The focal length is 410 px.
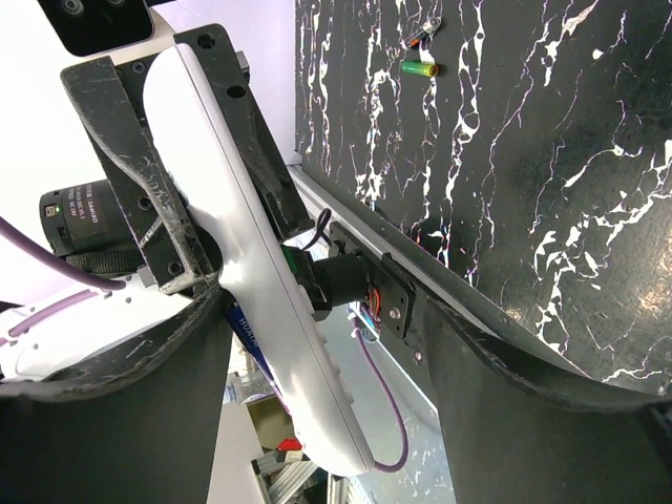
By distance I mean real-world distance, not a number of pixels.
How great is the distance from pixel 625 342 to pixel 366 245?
0.31 metres

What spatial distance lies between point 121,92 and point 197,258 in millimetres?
96

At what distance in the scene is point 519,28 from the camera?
280mm

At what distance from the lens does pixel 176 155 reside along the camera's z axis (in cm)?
11.8

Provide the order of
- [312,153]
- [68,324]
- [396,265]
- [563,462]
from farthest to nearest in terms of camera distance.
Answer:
[312,153]
[396,265]
[68,324]
[563,462]

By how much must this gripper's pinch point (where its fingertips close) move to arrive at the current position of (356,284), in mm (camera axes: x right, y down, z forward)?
(22, 15, 362)

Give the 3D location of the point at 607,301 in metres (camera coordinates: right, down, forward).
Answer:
(0.172, 0.029, 0.262)

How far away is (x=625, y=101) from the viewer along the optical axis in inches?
9.06

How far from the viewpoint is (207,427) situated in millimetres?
93

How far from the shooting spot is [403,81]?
1.325ft

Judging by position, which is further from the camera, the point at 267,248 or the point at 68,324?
the point at 68,324

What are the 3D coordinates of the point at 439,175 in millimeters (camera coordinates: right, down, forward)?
(93, -75, 385)

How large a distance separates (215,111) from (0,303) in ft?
1.36

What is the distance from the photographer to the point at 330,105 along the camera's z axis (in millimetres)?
554

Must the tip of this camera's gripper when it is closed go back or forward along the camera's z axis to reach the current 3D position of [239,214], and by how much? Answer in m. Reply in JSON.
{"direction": "back", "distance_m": 0.036}

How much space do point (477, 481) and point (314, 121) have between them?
573mm

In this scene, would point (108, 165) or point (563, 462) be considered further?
point (108, 165)

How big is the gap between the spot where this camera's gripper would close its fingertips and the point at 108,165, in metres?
0.11

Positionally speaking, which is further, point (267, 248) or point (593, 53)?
point (593, 53)

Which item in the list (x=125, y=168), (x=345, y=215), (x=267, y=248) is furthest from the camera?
(x=345, y=215)

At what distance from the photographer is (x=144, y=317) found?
33.3 centimetres

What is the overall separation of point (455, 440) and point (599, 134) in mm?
221

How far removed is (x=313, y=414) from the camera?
0.410ft

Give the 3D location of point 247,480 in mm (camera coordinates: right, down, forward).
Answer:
(-574, 1384, 2522)

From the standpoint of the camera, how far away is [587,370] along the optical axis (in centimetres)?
28.4

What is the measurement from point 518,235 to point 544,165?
57 millimetres

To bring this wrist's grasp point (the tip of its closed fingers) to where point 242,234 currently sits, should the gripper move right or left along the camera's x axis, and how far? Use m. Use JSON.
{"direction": "left", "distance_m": 0.025}
